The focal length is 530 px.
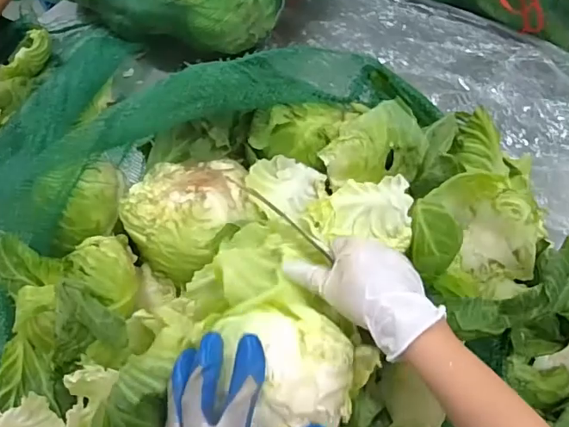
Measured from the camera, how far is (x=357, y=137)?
55.7 centimetres

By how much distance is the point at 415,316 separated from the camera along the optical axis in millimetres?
396

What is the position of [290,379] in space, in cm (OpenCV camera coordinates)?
(0.5, 12.4, 38.4)

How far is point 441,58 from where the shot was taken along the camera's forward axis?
0.782m

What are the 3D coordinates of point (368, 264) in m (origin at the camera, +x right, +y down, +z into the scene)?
(0.069, 0.041, 0.429)

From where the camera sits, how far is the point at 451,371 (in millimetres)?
362

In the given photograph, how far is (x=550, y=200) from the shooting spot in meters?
0.605

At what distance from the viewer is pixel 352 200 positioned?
54.6 centimetres

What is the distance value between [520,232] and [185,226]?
354 mm

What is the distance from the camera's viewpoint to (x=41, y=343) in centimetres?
54.7

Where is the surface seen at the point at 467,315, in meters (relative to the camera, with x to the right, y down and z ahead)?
(0.154, 0.081, 0.415)

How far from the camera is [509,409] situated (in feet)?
1.106

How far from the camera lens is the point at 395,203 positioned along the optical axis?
52.8 cm
